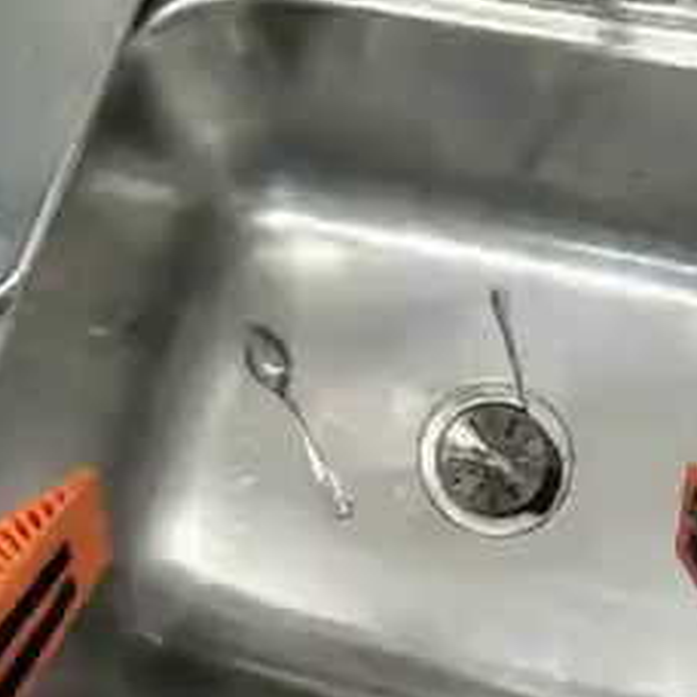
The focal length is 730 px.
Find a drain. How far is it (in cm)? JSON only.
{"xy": [496, 466], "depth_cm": 53.7}
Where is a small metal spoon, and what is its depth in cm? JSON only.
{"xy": [267, 353], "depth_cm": 55.6}
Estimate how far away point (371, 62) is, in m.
0.44
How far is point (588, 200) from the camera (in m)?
0.52
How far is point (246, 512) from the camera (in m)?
0.53
